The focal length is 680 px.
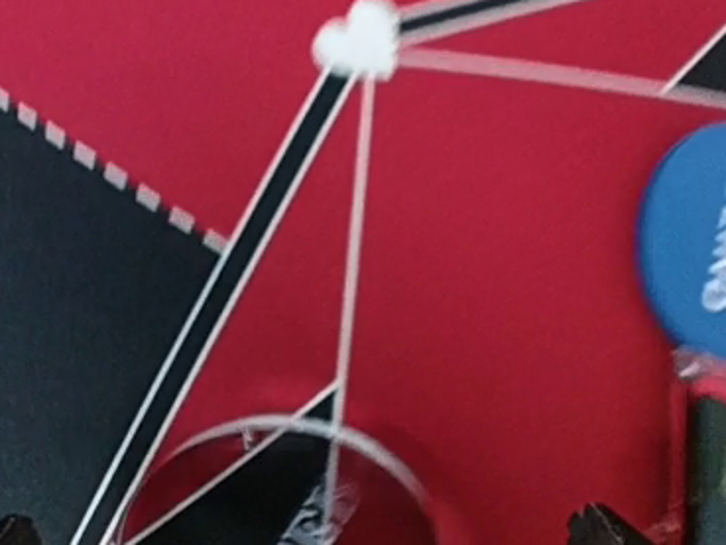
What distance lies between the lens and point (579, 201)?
12.3cm

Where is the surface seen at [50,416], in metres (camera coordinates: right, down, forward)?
(-0.058, 0.028, 0.117)

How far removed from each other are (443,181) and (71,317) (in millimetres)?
73

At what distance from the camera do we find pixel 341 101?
12.1 centimetres

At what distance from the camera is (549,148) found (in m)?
0.123

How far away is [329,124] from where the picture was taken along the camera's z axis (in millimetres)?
121

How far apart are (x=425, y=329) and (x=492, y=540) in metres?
0.043

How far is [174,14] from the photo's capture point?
4.72 inches

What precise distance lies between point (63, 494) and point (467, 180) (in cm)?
9.6

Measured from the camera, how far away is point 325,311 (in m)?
0.120

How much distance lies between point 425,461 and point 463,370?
0.058 ft

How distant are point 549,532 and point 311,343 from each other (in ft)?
0.193

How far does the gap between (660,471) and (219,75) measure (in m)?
0.115

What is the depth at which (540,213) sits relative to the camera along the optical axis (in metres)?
0.123

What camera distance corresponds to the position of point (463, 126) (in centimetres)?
12.2

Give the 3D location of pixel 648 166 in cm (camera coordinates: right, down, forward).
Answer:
(5.6, -2.0, 12.4)

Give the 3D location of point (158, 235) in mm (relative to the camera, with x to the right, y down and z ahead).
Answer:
(-37, -7, 119)

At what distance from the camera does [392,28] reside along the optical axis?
12.2cm
